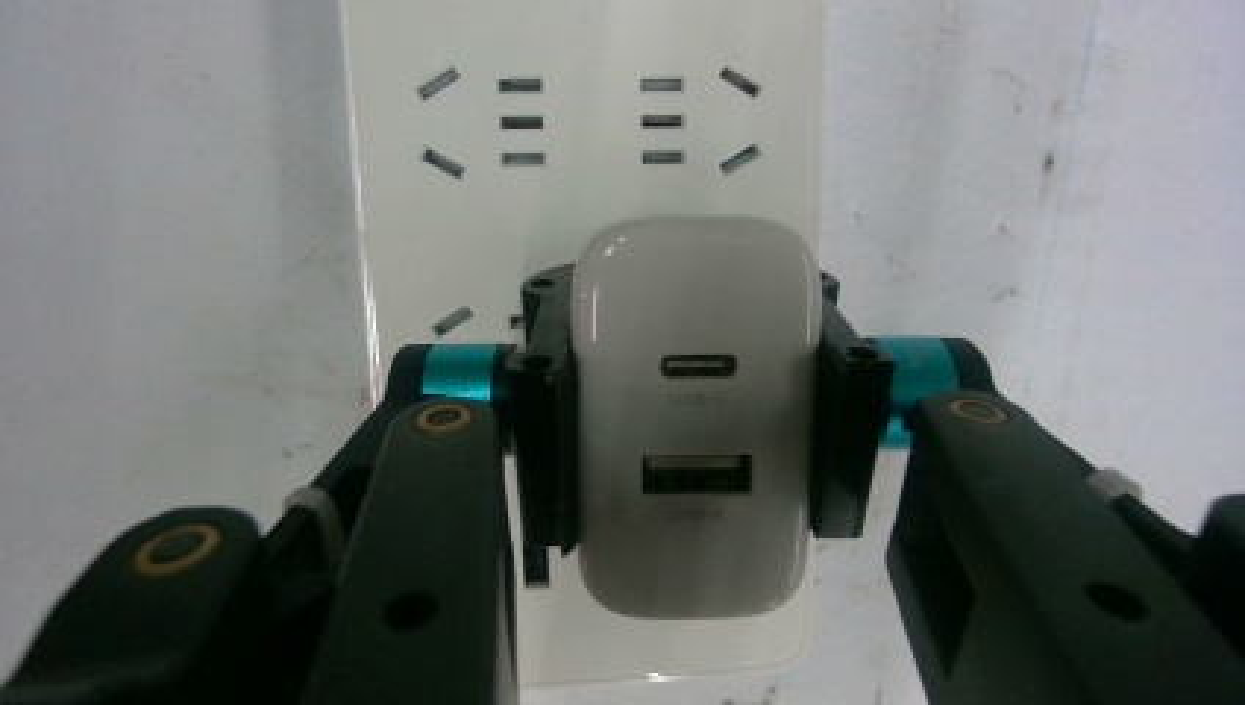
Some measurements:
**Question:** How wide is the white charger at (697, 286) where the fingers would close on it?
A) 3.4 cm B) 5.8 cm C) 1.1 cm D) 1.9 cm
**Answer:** A

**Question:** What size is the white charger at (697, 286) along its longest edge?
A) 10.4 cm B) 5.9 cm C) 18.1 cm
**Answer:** B

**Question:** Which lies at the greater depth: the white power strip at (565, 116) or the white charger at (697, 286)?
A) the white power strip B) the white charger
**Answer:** A

